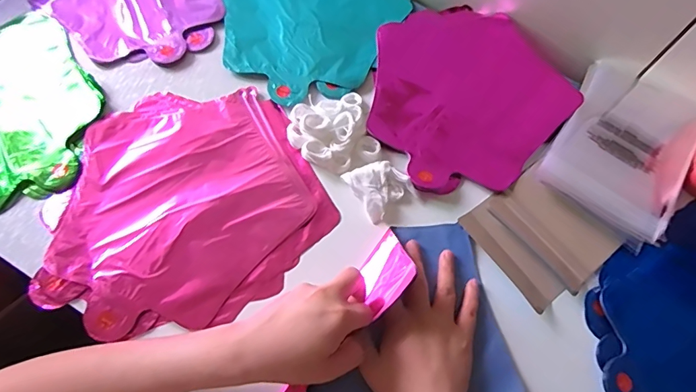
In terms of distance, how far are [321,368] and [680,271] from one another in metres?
0.371

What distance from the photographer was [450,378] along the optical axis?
36.0 cm

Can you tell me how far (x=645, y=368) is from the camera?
15.67 inches

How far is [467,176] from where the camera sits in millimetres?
464

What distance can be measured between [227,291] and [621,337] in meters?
0.369

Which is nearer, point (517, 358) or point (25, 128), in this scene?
point (517, 358)

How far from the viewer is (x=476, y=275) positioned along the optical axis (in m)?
0.429

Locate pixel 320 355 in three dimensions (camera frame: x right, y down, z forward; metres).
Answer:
(-0.020, 0.119, 0.330)

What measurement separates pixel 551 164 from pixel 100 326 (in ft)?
1.497

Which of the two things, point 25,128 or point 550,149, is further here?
point 25,128

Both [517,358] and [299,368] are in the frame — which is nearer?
[299,368]

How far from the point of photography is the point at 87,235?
422mm

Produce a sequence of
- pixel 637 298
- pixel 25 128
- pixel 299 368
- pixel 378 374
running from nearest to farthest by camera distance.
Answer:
pixel 299 368, pixel 378 374, pixel 637 298, pixel 25 128

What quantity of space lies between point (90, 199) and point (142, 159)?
62mm

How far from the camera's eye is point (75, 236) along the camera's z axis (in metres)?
0.420

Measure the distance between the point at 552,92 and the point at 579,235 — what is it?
17.5 cm

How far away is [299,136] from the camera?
472 millimetres

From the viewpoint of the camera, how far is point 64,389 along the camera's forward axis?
1.026 feet

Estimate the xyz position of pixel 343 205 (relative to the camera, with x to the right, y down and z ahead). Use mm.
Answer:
(-4, 10, 450)

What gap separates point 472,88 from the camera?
0.508 meters

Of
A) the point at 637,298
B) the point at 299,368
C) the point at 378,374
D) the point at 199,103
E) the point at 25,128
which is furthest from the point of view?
the point at 25,128

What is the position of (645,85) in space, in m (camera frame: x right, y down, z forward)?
(0.407, -0.152, 0.604)

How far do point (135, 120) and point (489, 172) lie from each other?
1.257 ft
